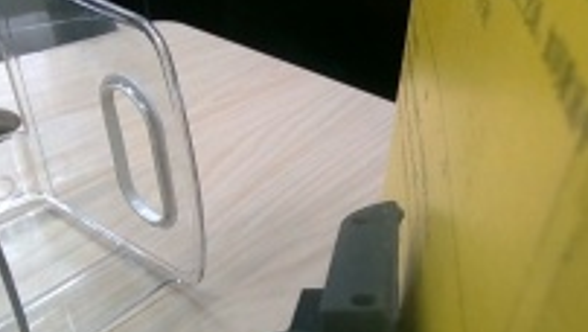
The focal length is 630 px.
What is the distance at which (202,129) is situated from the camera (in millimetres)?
507

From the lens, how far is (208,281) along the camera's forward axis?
0.36 m

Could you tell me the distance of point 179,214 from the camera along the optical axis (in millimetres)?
331

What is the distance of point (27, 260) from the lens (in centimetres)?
37.0

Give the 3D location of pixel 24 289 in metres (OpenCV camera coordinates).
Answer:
(-0.137, 0.065, 0.350)

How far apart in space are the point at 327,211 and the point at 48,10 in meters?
0.20

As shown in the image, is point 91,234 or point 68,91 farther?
point 91,234

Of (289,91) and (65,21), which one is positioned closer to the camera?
(65,21)

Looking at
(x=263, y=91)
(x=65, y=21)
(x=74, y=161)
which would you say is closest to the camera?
(x=65, y=21)

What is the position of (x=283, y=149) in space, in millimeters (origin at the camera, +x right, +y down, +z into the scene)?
(-6, -12, 489)

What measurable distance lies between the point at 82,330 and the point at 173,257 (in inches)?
2.25

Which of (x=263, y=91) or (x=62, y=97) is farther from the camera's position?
(x=263, y=91)

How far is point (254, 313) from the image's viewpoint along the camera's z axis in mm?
341

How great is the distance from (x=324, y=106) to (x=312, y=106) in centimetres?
1.0

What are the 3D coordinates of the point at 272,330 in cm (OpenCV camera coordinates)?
(-1.0, 8.6, 33.0)

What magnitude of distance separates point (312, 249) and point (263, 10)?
1.16m

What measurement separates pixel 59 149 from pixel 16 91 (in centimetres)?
3.7

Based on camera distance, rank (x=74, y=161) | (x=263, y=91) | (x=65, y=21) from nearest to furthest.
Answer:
(x=65, y=21) → (x=74, y=161) → (x=263, y=91)

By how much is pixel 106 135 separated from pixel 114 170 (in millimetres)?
21

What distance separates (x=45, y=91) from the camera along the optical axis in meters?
0.35

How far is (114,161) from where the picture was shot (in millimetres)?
342

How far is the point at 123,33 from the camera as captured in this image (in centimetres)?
28.7

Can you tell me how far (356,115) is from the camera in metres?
0.55
